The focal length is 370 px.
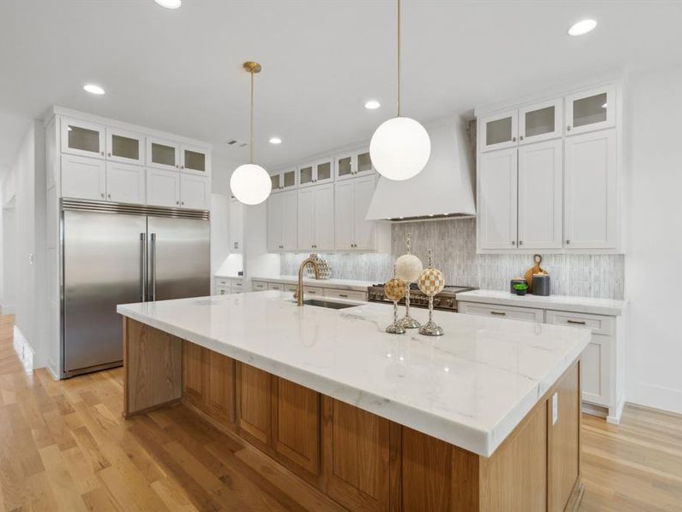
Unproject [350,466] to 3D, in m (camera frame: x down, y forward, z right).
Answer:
(0.92, 1.62, 0.04)

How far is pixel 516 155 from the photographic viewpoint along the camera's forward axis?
331 centimetres

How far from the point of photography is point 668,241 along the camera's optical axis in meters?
2.88

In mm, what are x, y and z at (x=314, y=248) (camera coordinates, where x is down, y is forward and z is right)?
(-104, 5278, -382)

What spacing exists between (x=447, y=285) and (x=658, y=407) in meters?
1.99

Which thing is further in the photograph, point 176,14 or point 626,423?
point 626,423

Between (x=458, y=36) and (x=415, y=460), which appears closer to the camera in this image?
(x=415, y=460)

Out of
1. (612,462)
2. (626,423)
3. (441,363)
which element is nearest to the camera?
(441,363)

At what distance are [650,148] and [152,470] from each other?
4.23m

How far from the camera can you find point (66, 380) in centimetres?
367

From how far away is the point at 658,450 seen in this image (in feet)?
7.58

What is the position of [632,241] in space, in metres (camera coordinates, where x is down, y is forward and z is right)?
(-0.12, 3.04, 2.42)

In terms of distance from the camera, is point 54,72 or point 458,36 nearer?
point 458,36

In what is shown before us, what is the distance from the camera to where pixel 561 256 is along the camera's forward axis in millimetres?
3356

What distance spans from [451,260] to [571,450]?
2558 millimetres

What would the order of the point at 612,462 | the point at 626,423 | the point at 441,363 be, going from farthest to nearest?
1. the point at 626,423
2. the point at 612,462
3. the point at 441,363

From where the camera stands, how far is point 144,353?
277cm

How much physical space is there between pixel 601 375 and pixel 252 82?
3.55 metres

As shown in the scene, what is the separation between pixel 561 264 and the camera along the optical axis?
3.36 meters

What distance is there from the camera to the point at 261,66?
9.22 ft

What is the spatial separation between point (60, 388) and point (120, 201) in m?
1.91

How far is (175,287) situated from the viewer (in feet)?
14.6

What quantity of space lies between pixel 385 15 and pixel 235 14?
89cm
